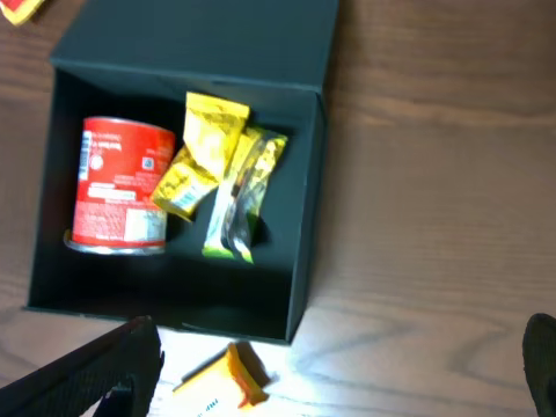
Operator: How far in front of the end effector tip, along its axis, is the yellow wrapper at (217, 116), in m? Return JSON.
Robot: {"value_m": 0.231}
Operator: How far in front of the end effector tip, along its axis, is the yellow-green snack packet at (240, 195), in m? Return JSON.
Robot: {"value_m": 0.210}
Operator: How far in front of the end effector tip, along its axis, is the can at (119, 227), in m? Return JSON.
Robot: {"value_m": 0.175}
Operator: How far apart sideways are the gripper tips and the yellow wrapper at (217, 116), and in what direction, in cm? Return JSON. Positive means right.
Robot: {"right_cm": -9.7}
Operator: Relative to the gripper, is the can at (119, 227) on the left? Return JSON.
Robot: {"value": true}
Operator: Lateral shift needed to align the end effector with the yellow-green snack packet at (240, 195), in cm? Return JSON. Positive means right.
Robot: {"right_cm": -7.9}
